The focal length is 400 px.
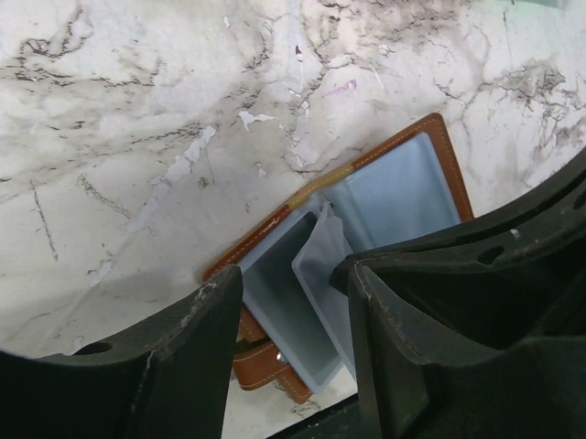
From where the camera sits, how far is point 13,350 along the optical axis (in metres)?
0.157

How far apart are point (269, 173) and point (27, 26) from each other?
111 millimetres

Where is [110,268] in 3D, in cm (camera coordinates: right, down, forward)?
(-7.7, 2.1, 17.1)

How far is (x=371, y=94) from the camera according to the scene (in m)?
0.234

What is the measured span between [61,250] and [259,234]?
8.6cm

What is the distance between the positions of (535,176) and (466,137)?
4.27 inches

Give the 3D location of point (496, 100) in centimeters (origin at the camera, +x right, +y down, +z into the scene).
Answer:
(15.9, -9.3, 30.0)

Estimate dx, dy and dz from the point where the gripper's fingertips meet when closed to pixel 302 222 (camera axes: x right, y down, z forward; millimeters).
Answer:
(4, -19, 54)

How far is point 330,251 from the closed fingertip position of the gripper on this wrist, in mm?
42

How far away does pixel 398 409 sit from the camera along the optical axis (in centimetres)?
6.9

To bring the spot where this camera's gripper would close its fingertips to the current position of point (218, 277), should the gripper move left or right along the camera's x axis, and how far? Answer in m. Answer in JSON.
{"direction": "left", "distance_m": 0.025}

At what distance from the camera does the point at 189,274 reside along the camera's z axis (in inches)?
7.46

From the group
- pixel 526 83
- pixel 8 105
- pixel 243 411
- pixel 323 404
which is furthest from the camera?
pixel 526 83

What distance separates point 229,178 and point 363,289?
10.3 centimetres

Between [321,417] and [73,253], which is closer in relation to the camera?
[73,253]

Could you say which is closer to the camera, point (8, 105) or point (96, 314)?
point (8, 105)

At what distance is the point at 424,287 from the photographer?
6.09 inches

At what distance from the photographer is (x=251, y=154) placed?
0.199 metres

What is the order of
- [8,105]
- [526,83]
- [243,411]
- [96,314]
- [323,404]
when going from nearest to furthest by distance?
[8,105], [96,314], [243,411], [323,404], [526,83]

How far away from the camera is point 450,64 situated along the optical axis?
0.267 m

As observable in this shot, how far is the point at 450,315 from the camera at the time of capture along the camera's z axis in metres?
0.152

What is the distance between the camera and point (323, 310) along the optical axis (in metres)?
0.185

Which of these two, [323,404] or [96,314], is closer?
[96,314]

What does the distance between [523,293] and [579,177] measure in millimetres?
42

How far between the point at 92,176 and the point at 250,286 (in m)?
0.082

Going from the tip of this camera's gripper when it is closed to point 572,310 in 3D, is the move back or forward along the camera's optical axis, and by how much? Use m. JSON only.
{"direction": "back", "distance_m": 0.037}

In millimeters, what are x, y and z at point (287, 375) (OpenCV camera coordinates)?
(-3, 84, 212)
